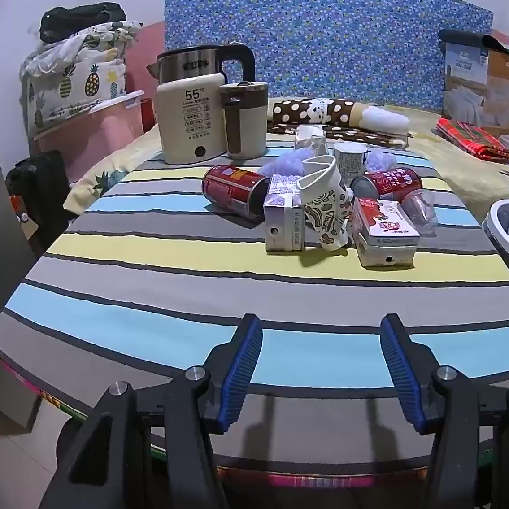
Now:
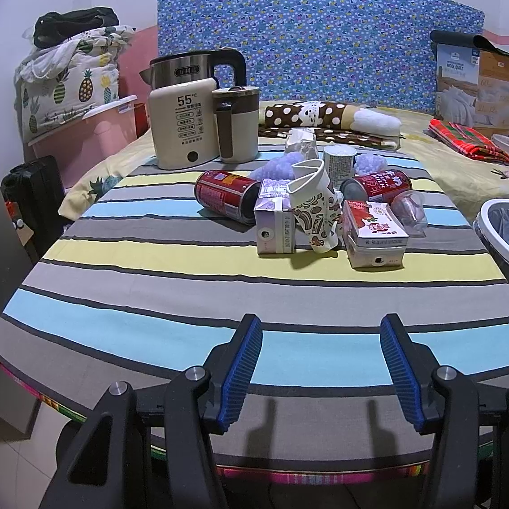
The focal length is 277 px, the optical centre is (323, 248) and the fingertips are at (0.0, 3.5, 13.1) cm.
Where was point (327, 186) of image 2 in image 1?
[338, 183]
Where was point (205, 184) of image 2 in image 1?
[213, 179]
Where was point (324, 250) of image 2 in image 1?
[334, 247]
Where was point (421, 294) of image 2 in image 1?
[431, 294]
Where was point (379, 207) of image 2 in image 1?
[389, 206]
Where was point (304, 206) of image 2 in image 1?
[315, 203]
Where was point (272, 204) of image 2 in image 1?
[282, 200]
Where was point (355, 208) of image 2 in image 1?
[366, 206]
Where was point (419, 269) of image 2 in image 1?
[430, 269]
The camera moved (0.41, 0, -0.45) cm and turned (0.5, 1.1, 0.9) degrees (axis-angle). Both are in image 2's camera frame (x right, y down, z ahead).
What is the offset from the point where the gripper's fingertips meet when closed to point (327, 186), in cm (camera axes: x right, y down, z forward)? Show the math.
Same point in image 1: (338, 183)
Lens distortion: small
Corrected for the turn = (338, 183) rotated by (-0.5, -1.1, -0.9) degrees = (332, 185)
Disparity in x = 332 - 327 = 5 px, too small to triangulate
Estimated depth ≈ 24.0 cm
Right of the camera = (x - centre x) × depth / focal length = (327 - 323) × 24.0 / 277 = 0.3 cm
Down from the camera = (y - centre y) × depth / focal length = (186 - 248) × 24.0 / 277 = -5.4 cm
From the fingertips = (right, down, depth) - fingertips = (0.3, -5.4, 24.0) - (0.0, 3.5, 13.1) = (0.3, -8.9, 10.9) cm
Between the fingers? no
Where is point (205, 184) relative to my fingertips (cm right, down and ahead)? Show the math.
Same point in image 1: (213, 179)
Lens distortion: too large to triangulate
Estimated depth ≈ 30.0 cm
Right of the camera ≈ -14.0 cm
Down from the camera ≈ -7.5 cm
From the fingertips = (right, down, depth) - fingertips = (-14.0, -7.5, 30.0) - (0.0, 3.5, 13.1) = (-14.0, -11.0, 16.9) cm
Between the fingers? no
